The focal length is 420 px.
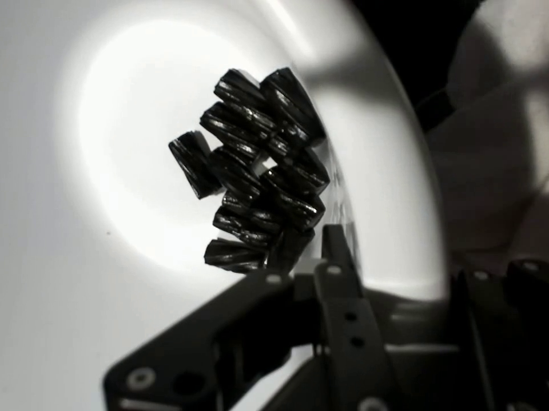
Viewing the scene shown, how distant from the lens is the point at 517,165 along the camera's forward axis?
0.26 metres

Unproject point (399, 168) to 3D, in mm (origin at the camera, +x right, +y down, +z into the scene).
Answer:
(31, -9, 106)

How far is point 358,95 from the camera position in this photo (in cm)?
10.5

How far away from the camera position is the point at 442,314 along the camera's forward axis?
10.0 cm

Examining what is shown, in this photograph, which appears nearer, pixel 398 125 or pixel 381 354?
pixel 381 354

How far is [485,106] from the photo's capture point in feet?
0.87

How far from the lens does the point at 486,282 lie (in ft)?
0.39

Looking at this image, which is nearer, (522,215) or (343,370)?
(343,370)

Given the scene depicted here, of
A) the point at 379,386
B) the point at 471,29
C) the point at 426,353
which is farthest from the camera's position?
the point at 471,29

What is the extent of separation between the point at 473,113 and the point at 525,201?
0.06m

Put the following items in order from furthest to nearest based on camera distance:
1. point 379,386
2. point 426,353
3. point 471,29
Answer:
point 471,29, point 426,353, point 379,386

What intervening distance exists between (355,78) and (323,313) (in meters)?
0.06

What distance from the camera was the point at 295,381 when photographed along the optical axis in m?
0.09

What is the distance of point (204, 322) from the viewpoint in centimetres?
10.1

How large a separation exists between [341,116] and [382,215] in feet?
0.09

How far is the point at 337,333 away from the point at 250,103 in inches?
5.20

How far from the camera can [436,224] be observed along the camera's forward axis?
4.30 inches

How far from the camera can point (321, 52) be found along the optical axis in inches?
4.07

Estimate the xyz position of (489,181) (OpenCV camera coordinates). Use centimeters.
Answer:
(13.6, -1.5, 26.7)

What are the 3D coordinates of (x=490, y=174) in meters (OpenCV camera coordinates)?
(0.136, -0.020, 0.266)

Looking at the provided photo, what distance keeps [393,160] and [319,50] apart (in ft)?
0.11

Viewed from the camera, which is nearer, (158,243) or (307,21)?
(307,21)
